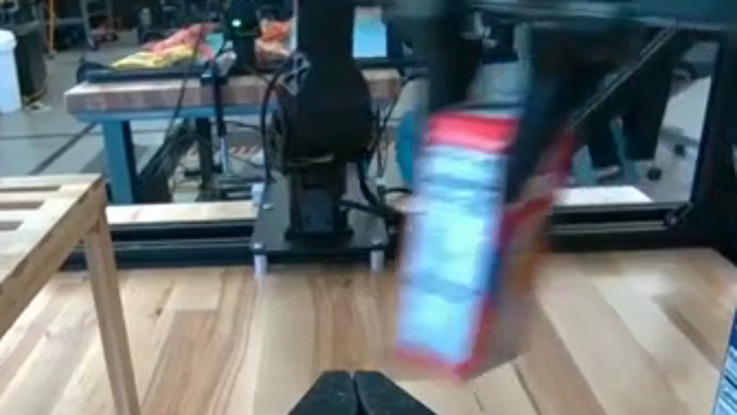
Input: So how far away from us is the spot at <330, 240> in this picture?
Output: 67.0 cm or so.
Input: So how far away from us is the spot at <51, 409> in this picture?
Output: 44.5 cm or so.
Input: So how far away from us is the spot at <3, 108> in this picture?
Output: 519.0 cm or so.
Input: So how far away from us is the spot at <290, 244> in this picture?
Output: 66.2 cm or so.
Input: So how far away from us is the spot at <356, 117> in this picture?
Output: 62.5 cm or so.
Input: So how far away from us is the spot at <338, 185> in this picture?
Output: 66.8 cm or so.
